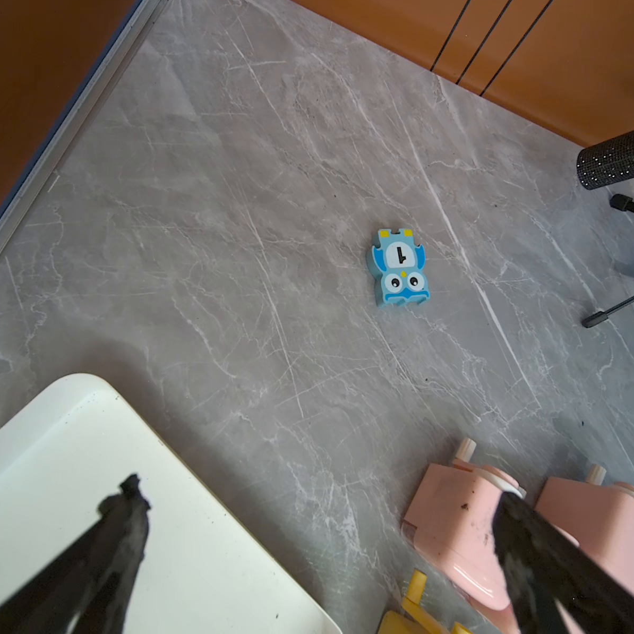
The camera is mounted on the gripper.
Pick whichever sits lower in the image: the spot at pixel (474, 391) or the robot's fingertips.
The robot's fingertips

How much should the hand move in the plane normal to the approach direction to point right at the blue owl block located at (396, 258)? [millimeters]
68 millimeters right and 25 millimeters down

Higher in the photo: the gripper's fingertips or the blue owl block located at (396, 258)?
The blue owl block located at (396, 258)

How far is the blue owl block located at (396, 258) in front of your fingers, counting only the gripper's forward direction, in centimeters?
Roughly 26.2 centimeters

